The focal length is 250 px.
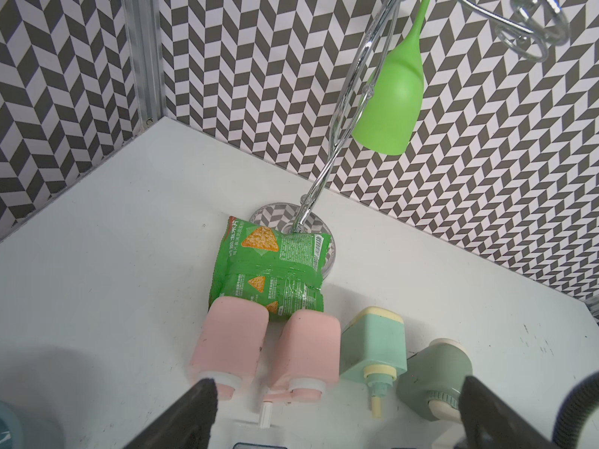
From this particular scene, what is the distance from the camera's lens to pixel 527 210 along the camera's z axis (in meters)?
0.496

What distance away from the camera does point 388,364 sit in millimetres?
246

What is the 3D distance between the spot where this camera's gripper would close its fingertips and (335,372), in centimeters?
15.6

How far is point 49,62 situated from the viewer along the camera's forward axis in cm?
32.8

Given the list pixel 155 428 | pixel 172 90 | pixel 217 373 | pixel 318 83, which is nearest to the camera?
pixel 155 428

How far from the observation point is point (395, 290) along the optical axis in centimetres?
43.2

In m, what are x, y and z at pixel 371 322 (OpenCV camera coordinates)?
(0.083, 0.104, 0.271)

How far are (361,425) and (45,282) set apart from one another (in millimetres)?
371

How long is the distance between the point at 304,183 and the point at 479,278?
44.7 cm

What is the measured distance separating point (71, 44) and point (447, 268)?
68.3cm

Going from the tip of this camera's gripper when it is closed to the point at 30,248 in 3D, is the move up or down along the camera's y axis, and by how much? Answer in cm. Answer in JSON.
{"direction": "up", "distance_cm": 3.1}

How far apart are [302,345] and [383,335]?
0.095m

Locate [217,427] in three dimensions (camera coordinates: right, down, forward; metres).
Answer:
(-0.079, 0.186, 0.242)

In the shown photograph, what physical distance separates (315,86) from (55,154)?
1.211 ft

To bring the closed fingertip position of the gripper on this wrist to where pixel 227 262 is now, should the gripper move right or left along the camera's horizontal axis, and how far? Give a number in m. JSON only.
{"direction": "left", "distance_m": 0.095}

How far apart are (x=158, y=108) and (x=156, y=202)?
20.0cm

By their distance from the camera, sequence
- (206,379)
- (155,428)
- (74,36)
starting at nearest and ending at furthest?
1. (155,428)
2. (206,379)
3. (74,36)

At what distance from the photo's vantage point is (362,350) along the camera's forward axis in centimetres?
25.8

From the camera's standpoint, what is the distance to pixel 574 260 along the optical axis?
548mm

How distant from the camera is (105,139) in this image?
43.0cm

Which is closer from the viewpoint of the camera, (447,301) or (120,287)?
(120,287)

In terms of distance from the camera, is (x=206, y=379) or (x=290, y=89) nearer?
(x=206, y=379)

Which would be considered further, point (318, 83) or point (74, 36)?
point (318, 83)

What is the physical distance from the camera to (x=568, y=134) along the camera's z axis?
0.396 m

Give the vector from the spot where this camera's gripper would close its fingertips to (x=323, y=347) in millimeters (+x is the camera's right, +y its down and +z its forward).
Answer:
(14, 56, 146)

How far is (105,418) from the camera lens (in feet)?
0.749

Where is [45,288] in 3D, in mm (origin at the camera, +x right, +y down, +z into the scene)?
(-257, 63, 284)
